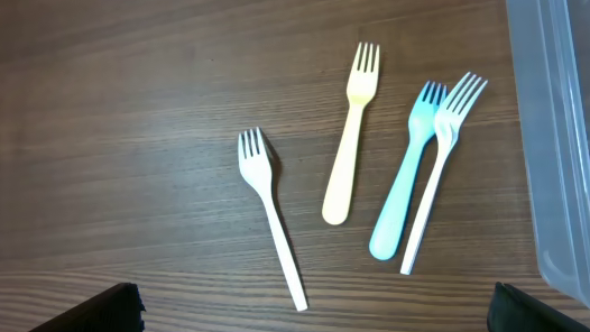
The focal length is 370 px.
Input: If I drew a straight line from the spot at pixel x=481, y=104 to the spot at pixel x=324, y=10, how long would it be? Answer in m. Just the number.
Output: 0.169
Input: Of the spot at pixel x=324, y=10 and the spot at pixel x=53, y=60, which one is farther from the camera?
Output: spot at pixel x=53, y=60
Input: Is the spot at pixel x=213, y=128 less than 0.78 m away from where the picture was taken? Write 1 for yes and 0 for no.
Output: 1
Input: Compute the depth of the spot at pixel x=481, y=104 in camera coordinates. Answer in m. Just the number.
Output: 0.300
